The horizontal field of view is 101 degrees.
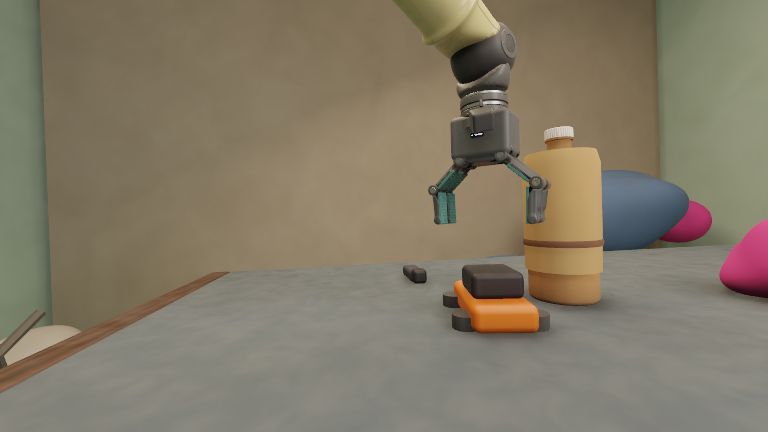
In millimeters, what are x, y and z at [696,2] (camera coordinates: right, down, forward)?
(2152, -1470, 2200)

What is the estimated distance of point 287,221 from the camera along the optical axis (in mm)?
2097

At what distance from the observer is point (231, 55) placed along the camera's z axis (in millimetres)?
2045

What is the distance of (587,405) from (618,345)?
0.142m

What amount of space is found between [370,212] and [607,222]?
1.371 metres

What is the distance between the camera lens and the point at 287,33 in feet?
6.866

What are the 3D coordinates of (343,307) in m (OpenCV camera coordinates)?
(-0.066, 0.149, 0.520)

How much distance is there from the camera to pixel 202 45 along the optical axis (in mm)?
2021

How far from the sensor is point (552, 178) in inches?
19.13

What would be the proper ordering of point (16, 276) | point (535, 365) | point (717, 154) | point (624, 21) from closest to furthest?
point (535, 365) → point (16, 276) → point (717, 154) → point (624, 21)

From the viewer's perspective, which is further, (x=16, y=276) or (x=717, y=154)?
(x=717, y=154)

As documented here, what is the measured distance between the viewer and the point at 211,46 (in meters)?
2.028

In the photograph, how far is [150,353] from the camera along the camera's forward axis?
364 mm

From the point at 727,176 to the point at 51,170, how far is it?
4.200 m

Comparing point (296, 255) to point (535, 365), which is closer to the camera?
point (535, 365)

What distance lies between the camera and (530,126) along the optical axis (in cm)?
233.4

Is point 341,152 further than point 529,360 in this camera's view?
Yes

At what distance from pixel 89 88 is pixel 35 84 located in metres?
0.332

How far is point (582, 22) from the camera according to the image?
2.389 m

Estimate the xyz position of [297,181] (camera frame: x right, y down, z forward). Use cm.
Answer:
(-57.0, -22.7, 210.5)

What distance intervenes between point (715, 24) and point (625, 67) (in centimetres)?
49.2

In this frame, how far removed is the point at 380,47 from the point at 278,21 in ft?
2.237

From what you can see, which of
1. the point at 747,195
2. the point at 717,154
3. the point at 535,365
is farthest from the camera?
the point at 717,154
